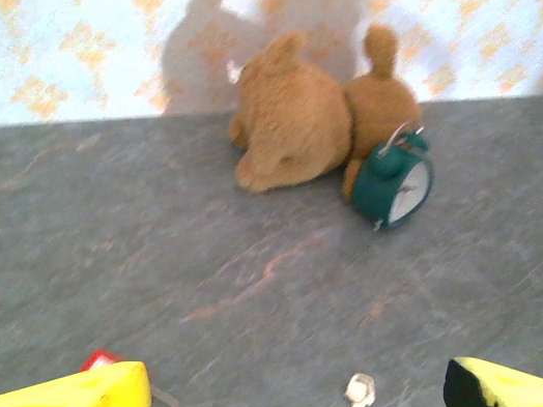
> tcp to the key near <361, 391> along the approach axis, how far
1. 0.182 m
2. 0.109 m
1. 0.182 m
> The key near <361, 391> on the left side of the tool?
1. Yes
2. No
2. No
